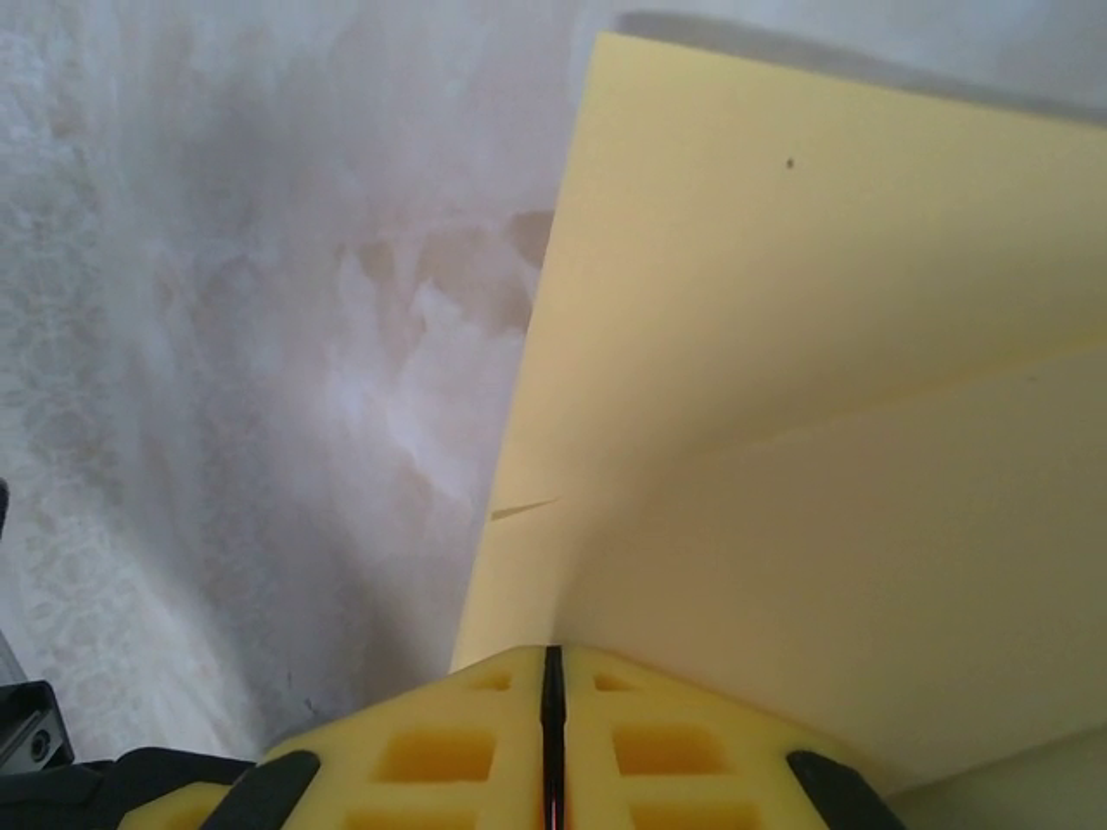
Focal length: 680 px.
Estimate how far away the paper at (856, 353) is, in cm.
6.6
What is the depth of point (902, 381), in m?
0.061
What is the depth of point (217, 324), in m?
0.157
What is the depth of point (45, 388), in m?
0.279
